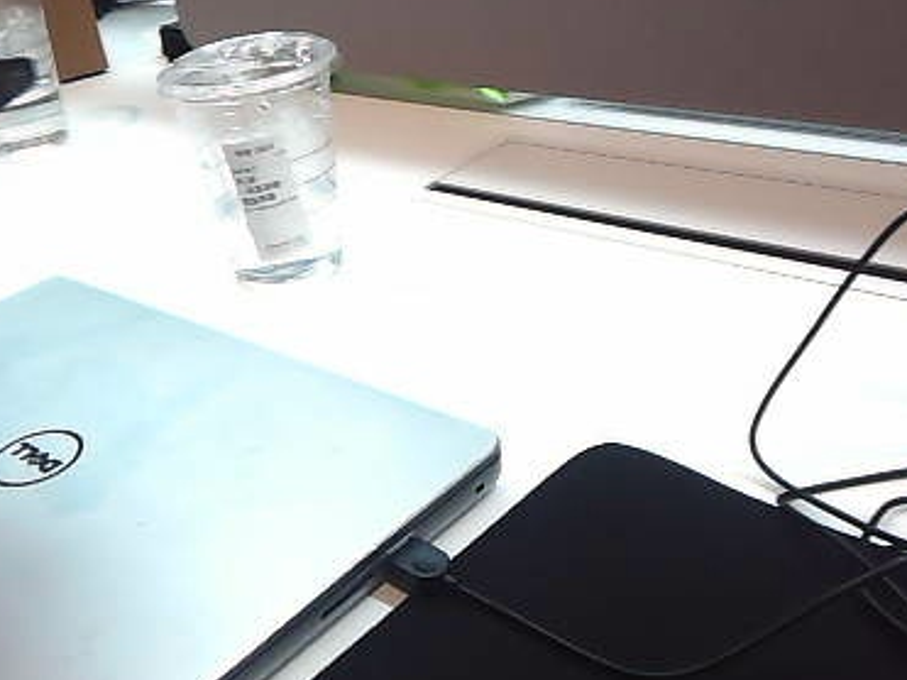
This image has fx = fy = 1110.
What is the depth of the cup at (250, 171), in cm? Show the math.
Actual size ≈ 13.4 cm
Endpoints: (247, 35), (253, 280)
Size in the image = √((253 − 247)² + (280 − 35)²) = 245 px
Distance = focal length × actual size / size in the image = 1110 × 13.4 / 245 = 60.7 cm
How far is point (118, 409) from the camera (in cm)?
49.1
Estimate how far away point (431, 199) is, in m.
0.705
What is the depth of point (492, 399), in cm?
48.9
